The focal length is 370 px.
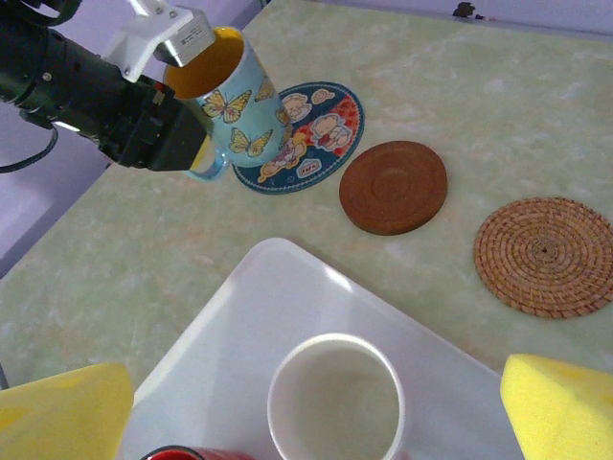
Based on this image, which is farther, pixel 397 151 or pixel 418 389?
pixel 397 151

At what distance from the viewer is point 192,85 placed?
0.349 meters

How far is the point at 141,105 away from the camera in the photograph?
268mm

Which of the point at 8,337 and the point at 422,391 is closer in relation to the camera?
the point at 422,391

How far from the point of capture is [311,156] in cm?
44.9

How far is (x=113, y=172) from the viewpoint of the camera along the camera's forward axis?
0.591 meters

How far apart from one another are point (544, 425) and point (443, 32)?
0.509 meters

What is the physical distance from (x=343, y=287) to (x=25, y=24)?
0.297 metres

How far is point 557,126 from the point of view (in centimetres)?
35.5

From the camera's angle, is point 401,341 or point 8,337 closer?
point 401,341

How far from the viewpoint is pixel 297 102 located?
507mm

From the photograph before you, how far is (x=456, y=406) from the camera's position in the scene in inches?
10.80

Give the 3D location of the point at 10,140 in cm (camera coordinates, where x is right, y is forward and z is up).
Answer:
(-45.0, 55.5, 13.6)

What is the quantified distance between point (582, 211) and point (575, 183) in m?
0.031

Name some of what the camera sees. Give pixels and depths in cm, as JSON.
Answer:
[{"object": "patterned coaster", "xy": [324, 124], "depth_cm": 46.8}, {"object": "tray", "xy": [239, 315], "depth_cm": 37.8}, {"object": "tilted butterfly cup", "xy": [239, 110], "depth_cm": 32.6}]

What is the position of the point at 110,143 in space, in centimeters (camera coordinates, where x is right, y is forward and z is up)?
(-14.8, 27.6, 6.5)

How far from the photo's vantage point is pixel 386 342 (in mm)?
314

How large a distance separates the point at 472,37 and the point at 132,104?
40.1cm
